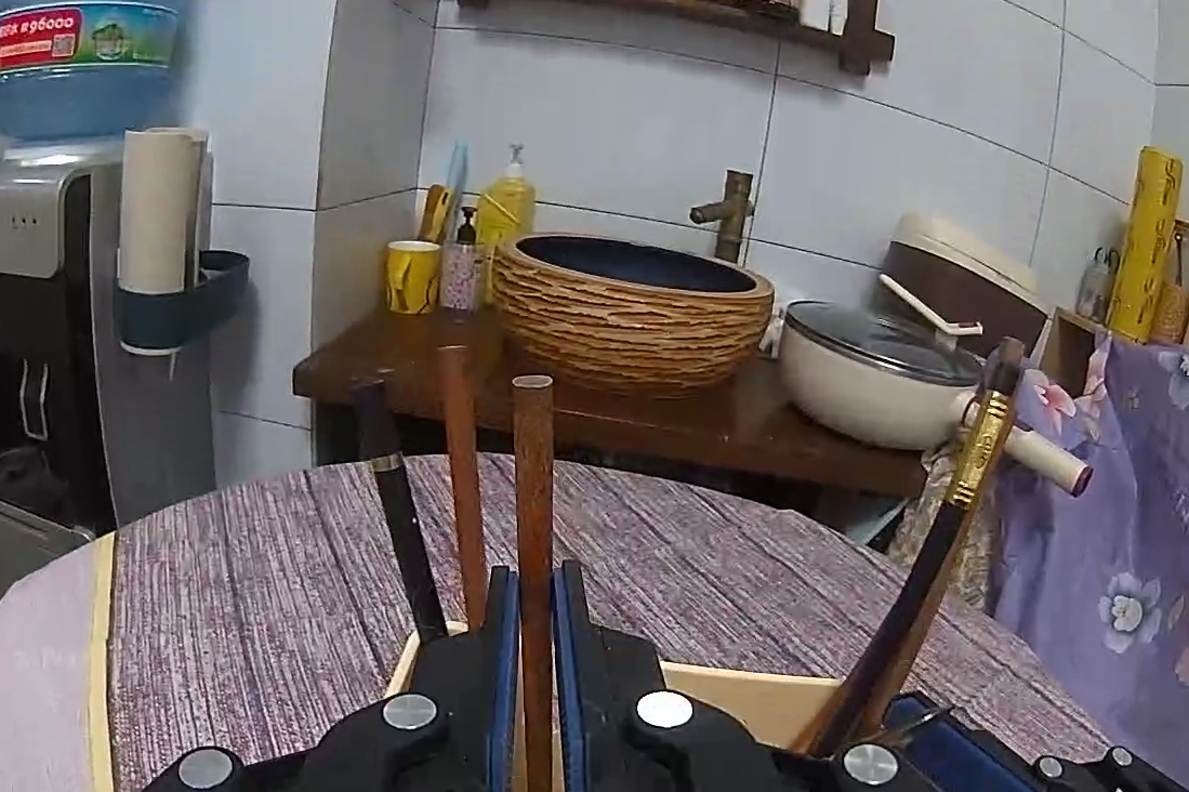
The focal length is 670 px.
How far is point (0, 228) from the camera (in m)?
0.50
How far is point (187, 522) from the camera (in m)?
0.44
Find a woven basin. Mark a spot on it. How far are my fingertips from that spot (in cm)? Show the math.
Where the fingertips would meet: at (533, 586), depth ~ 13.1 cm
Woven basin: at (619, 314), depth ~ 73.2 cm
Ahead = object depth - fingertip depth = 73.2 - 13.1 = 60.1 cm
Right of the fingertips ~ 9.5 cm
Down from the fingertips ~ -14.5 cm
Distance = sqrt(ahead**2 + right**2 + down**2) = sqrt(60.1**2 + 9.5**2 + (-14.5)**2) = 62.6 cm
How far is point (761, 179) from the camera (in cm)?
104.4
